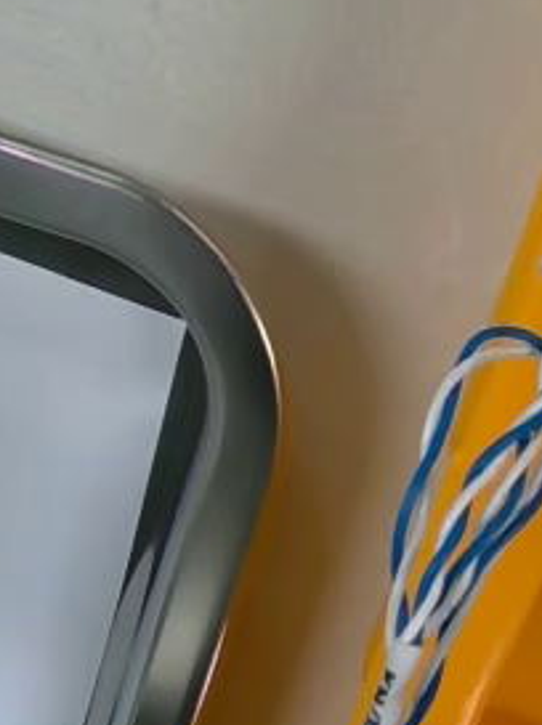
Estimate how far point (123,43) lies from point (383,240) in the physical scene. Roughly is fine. It comes to 2 inches.
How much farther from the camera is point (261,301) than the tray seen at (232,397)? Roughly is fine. It's 1 inch deeper.
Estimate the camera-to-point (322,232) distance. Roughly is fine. Looks like 7 inches.
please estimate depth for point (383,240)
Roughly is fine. 7 inches, roughly.
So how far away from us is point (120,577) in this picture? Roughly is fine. About 8 inches from the camera.
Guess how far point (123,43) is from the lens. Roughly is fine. It's 7 inches away.
